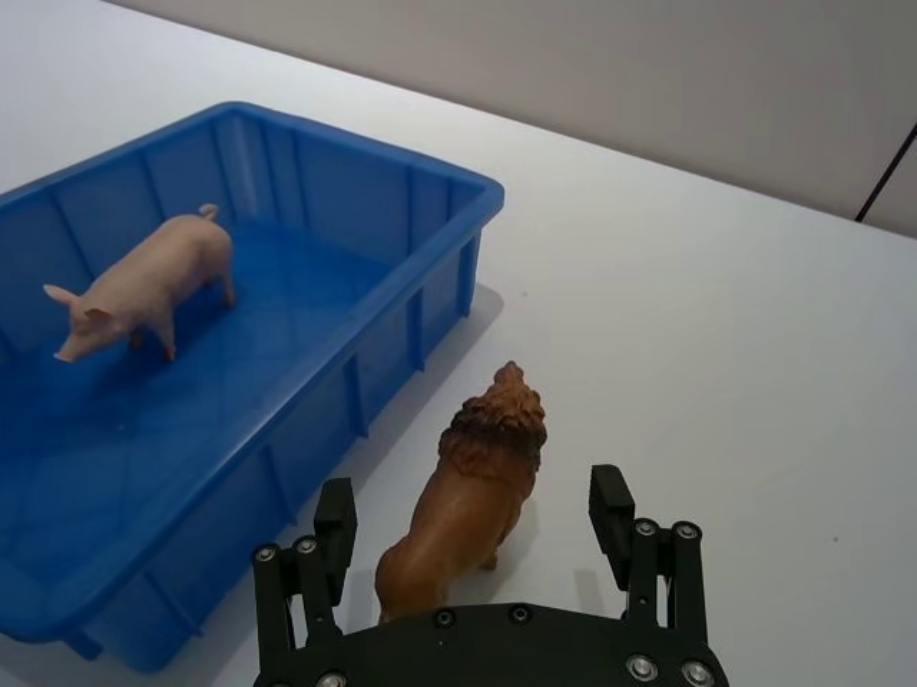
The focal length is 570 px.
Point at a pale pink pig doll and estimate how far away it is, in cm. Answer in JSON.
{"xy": [186, 254], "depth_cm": 25.9}
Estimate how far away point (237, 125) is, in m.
0.321
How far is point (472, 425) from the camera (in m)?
0.177
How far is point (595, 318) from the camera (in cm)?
31.8
